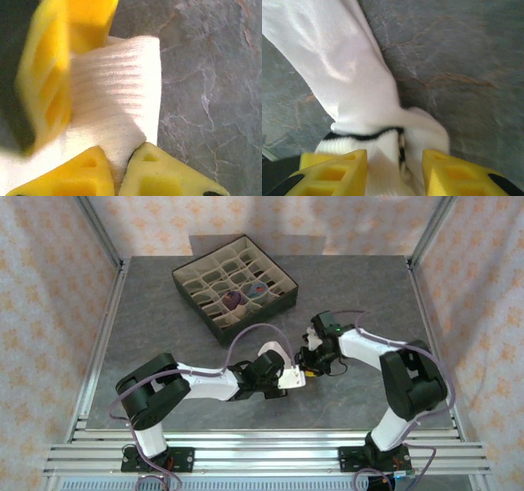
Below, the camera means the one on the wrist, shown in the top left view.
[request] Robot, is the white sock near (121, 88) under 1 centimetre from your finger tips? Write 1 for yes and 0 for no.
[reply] 0
